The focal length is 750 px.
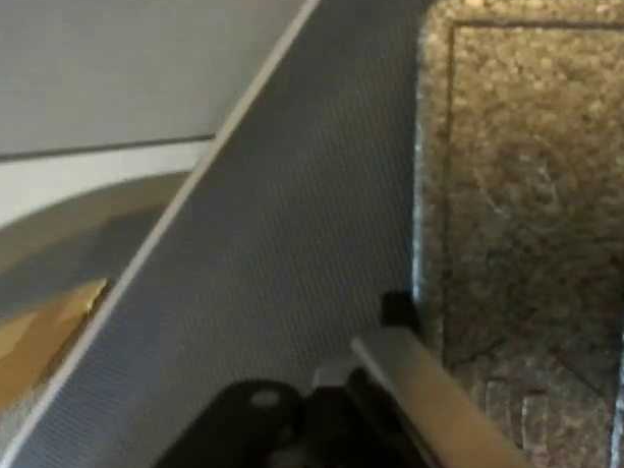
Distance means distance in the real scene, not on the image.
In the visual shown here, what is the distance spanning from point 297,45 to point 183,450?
0.386ft

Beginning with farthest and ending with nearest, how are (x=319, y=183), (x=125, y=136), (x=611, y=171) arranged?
1. (x=125, y=136)
2. (x=319, y=183)
3. (x=611, y=171)

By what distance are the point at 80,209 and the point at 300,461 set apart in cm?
13.8

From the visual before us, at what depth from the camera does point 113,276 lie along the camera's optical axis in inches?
9.43

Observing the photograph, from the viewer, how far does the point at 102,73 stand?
590 mm

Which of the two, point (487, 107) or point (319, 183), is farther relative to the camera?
point (319, 183)

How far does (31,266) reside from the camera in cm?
21.0

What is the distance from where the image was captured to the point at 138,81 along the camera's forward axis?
65.7cm

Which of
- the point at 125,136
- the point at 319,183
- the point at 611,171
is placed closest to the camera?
the point at 611,171

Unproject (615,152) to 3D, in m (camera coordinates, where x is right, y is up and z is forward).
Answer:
(0.060, 0.016, 0.141)

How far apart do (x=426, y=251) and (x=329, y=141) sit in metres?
0.051

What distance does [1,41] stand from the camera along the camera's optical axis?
46.1cm

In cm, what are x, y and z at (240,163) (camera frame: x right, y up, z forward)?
(-1.8, 1.9, 19.9)

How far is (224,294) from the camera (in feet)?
0.674

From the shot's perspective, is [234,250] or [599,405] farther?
[234,250]

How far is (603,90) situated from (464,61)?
27 mm

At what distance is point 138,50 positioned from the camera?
2.008 feet

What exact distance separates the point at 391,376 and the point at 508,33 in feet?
0.229

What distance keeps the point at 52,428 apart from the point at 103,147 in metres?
0.507

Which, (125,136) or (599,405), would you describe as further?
(125,136)

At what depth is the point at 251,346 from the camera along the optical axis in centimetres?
20.6

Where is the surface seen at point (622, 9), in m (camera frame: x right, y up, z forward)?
(0.058, 0.042, 0.135)

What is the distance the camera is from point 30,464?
230 mm
